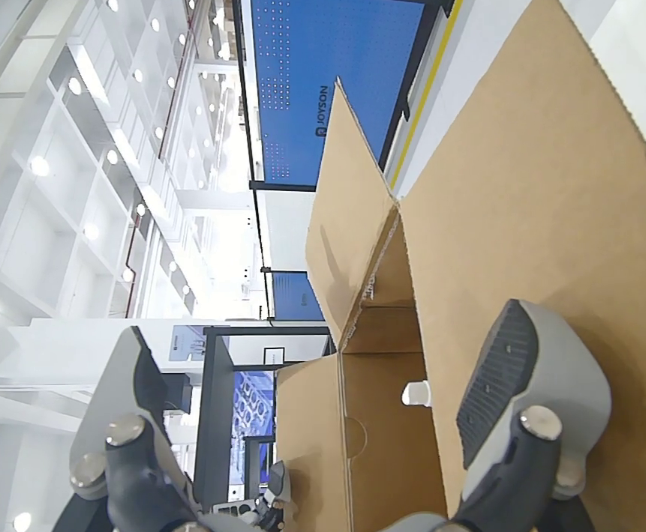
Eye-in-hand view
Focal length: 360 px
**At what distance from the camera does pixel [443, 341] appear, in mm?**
166mm

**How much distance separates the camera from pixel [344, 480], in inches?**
16.0in

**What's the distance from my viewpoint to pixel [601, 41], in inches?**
9.9in

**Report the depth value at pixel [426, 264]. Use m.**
0.188m

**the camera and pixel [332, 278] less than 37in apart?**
Yes

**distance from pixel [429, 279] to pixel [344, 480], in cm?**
33.4cm

